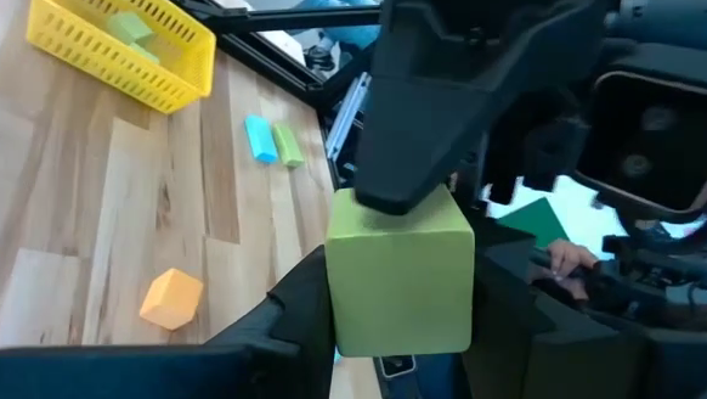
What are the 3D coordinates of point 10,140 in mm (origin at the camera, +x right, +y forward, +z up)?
(-246, 281, 42)

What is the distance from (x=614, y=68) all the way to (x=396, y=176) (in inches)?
3.69

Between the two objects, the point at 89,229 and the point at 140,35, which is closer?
the point at 89,229

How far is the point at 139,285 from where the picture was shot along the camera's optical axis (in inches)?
11.92

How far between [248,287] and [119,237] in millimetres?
125

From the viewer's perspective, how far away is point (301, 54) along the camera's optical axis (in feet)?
2.392

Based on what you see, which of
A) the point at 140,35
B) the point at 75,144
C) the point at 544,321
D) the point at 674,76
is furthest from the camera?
the point at 140,35

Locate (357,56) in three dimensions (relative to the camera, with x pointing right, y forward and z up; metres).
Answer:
(0.007, 0.642, 0.234)

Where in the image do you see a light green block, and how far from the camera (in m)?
(399, 273), 0.082 m

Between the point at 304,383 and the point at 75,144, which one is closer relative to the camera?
the point at 304,383

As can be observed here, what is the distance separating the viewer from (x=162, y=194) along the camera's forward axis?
35.9 cm

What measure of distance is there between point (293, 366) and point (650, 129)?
0.136 meters

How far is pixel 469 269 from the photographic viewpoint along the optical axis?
3.17 inches

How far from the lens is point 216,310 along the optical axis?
1.130 ft

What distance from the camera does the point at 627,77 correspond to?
0.404ft

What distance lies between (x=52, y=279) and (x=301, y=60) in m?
0.561

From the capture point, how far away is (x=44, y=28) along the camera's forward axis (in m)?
0.317

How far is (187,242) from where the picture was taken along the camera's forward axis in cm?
35.5
